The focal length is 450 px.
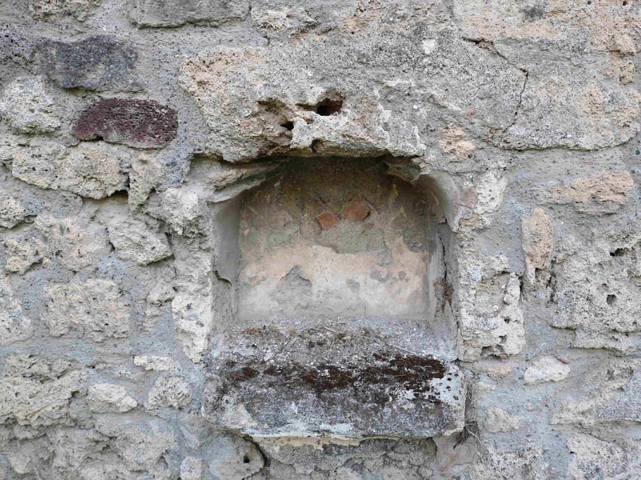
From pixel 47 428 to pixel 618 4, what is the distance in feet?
6.39

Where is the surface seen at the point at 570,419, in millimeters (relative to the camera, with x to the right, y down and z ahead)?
(698, 501, 1246)

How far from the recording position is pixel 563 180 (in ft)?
3.86

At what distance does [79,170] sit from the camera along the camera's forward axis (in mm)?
1226

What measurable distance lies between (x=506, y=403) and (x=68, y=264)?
1297 mm

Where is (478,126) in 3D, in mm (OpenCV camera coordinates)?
(408, -294, 1150)

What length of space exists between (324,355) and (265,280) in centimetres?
34

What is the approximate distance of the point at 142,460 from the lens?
4.35 ft

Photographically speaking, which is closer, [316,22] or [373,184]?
[316,22]

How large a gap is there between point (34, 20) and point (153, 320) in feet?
2.85

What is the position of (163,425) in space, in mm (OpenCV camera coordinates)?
(-462, 547, 1322)

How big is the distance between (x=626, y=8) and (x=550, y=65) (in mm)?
226

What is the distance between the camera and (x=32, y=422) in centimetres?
132

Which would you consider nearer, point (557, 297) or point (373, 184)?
point (557, 297)

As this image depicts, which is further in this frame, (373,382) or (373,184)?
(373,184)

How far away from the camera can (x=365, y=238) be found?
1.51 meters

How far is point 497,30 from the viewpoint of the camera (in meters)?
1.12

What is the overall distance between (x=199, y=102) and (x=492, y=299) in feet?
3.13

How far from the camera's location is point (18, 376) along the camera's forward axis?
1.31 metres

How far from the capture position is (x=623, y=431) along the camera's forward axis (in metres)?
1.26

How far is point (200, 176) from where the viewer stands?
123 centimetres
